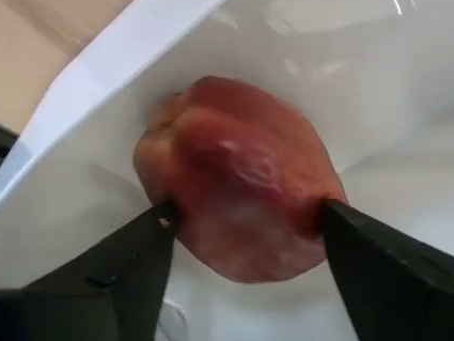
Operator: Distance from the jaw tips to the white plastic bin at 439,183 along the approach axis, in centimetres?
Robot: 3.5 cm
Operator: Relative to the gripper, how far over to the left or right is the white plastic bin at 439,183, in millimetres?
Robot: 78 mm to the right
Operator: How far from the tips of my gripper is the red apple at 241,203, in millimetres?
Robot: 13 mm
